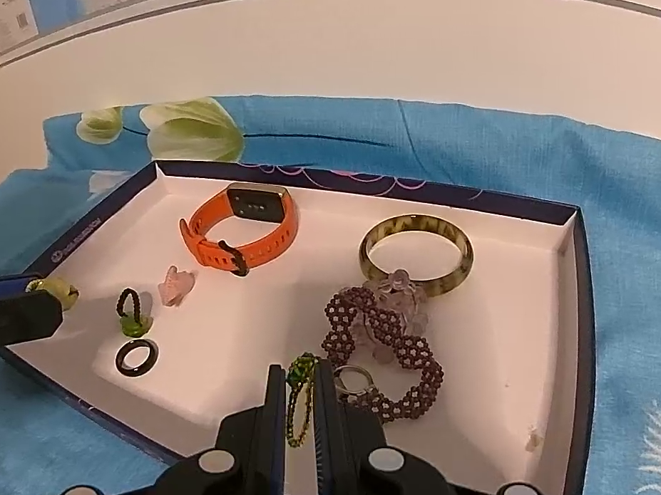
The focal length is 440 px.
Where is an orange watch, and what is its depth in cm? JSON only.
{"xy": [243, 199], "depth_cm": 27.6}
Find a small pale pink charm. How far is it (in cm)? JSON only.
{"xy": [176, 286], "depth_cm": 23.8}
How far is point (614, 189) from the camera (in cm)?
23.6
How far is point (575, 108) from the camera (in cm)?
24.5
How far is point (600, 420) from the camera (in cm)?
14.2
